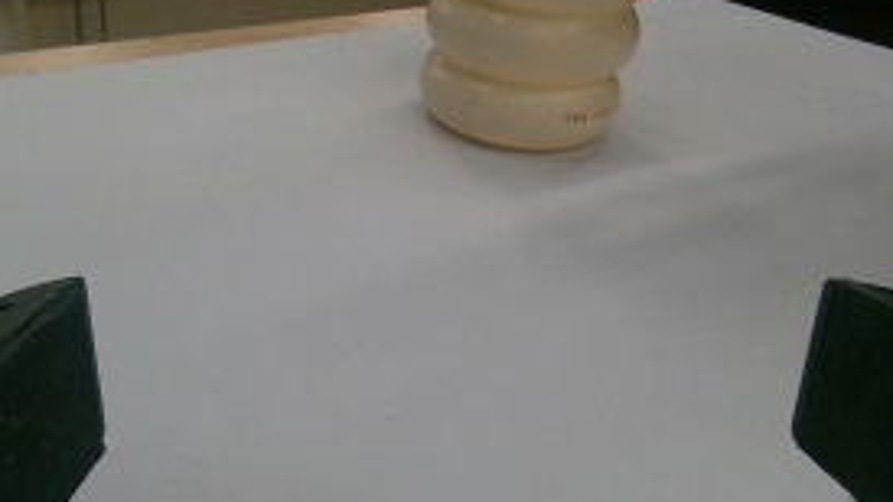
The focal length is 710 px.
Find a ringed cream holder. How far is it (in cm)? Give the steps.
Position in the image: (529, 21)
Opposite edges: (429, 15), (637, 38)
Size in pixels = √((637 - 429)² + (38 - 15)²) = 209 px
True size ≈ 9.7 cm
Depth = focal length × true size / size in pixels = 710 × 9.7 / 209 = 33.0 cm
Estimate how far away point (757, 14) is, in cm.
60.3
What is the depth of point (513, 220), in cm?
29.4
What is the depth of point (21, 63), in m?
0.447
